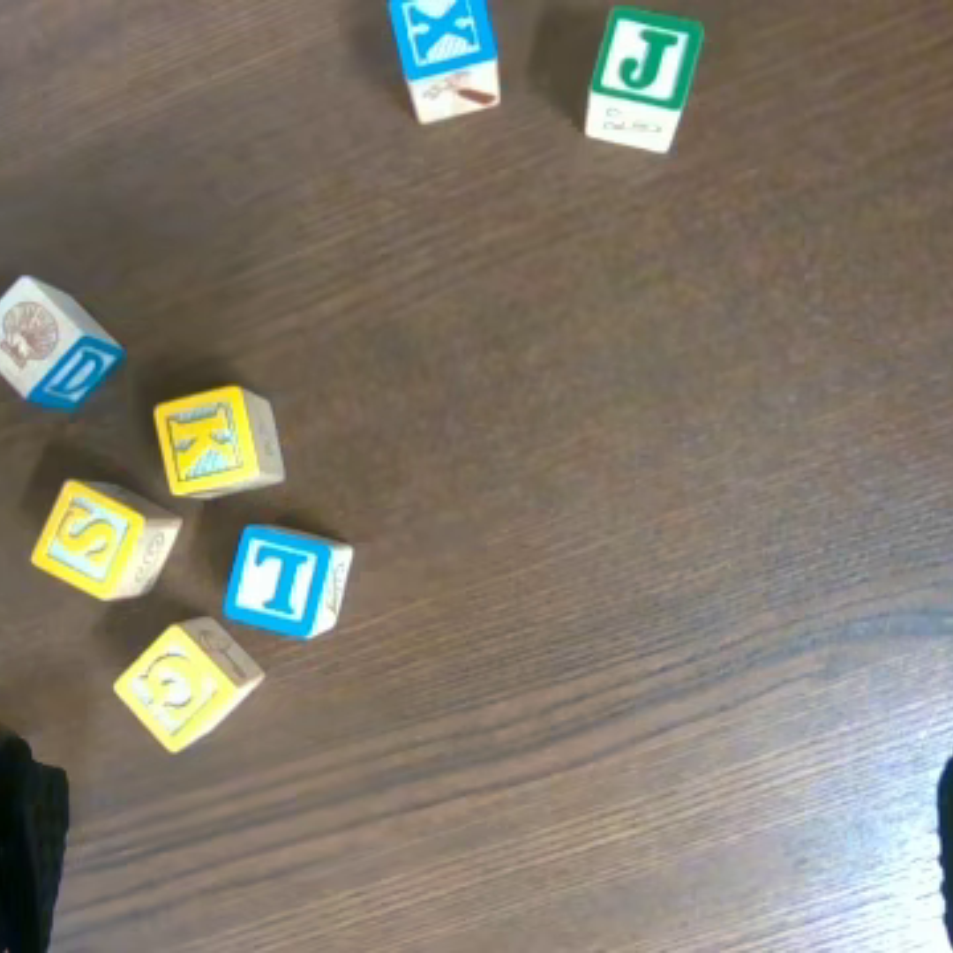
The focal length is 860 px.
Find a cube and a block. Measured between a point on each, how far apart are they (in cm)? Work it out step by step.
Cube: at (191, 676), depth: about 27.3 cm
Block: at (38, 340), depth: about 28.5 cm
Offset in the image plane: about 12.2 cm
Depth offset = 28.5 - 27.3 = 1.2 cm
Distance = sqrt(offset in the image plane^2 + depth offset^2) = sqrt(12.2^2 + 1.2^2) = 12.3 cm
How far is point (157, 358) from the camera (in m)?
0.31
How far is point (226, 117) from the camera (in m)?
0.32
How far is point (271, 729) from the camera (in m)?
0.30
